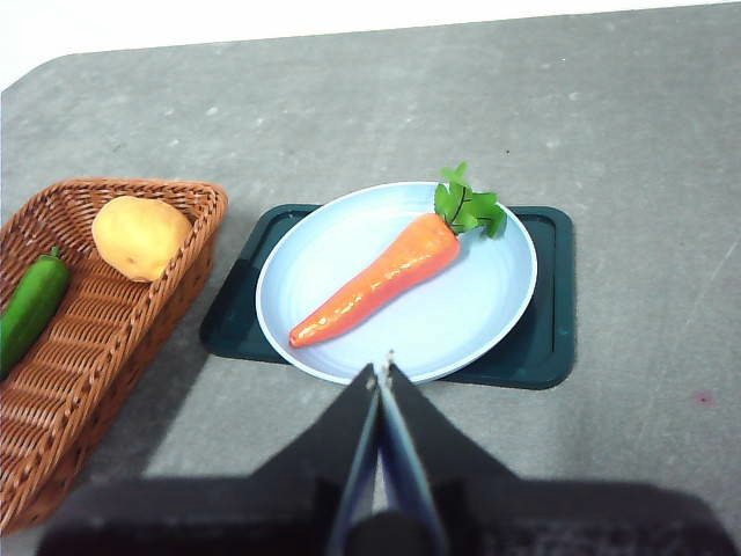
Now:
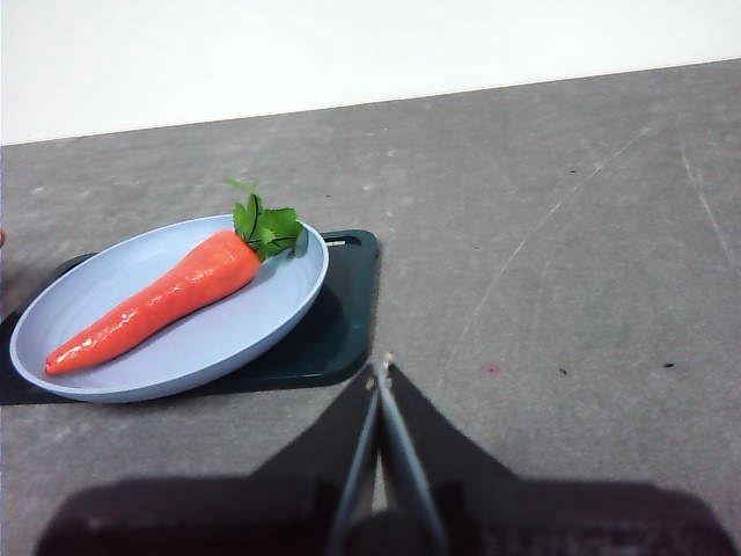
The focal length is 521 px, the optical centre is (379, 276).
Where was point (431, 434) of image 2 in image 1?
on the gripper
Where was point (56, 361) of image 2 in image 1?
[298, 336]
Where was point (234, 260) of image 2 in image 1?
[440, 246]
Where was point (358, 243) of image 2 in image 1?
[551, 225]
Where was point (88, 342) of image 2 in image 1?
[323, 320]
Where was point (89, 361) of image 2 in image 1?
[324, 338]
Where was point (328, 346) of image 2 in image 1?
[535, 349]
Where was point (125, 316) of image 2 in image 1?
[352, 299]
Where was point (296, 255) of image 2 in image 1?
[492, 237]
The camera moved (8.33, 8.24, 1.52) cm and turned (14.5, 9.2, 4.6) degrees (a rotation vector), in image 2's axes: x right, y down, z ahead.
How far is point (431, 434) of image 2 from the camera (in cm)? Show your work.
Same point in image 1: it moves with the camera, so can't triangulate
Depth by eye ≈ 9.1 cm
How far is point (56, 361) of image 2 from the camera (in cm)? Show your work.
Same point in image 1: (298, 336)
Lens distortion: small
With the camera's turn undone = (298, 336) rotated by (-14.5, -9.2, -4.6) degrees = (212, 493)
Disparity in x = 212 - 56 = 156 px
Pixels from centre = 212 - 379 = -167 px
Depth = (focal length · move right - pixels from centre · move ahead) / disparity = (521 · 8.33 - (-167) · 1.52) / 156 = (4339.93 - (-253.84)) / 156 = 4593.77 / 156 = 29.4 cm
